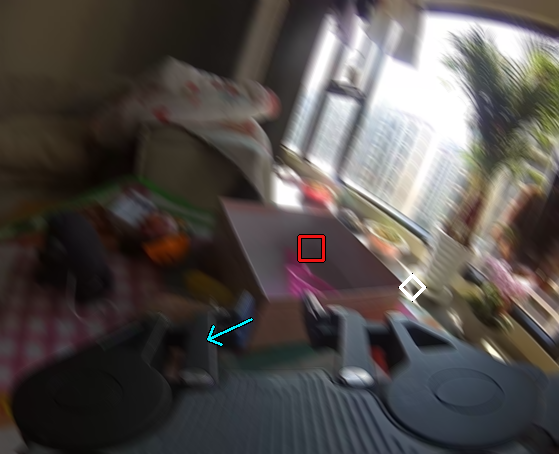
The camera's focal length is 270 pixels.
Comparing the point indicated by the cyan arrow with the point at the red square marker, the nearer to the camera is the point indicated by the cyan arrow.
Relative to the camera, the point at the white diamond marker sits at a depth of 155.9 cm.
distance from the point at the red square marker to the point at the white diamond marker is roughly 140.0 cm
